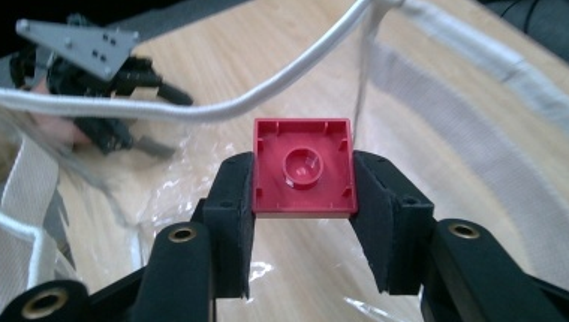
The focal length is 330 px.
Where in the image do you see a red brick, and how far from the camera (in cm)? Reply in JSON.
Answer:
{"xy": [303, 168], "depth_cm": 10.5}

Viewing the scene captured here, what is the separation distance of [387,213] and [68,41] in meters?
0.29

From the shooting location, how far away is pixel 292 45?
1.455ft

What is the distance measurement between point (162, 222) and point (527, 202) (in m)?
0.30

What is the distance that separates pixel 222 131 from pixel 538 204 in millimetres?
300

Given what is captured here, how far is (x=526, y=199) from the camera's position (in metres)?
0.16

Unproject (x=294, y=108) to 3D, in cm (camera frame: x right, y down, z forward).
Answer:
(1.2, -6.3, 39.1)

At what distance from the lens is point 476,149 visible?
0.18m

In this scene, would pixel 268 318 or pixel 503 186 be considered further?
pixel 268 318

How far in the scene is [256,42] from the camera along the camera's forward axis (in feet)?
1.48

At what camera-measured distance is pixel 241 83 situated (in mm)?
415

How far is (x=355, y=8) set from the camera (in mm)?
152

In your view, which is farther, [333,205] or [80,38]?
[80,38]

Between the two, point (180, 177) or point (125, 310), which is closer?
point (125, 310)

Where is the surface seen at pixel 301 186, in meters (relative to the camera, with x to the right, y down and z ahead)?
(0.005, 0.008, 0.097)

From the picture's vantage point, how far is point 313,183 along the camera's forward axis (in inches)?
3.83

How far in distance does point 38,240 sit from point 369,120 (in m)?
0.33

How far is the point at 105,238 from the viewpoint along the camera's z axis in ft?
1.06
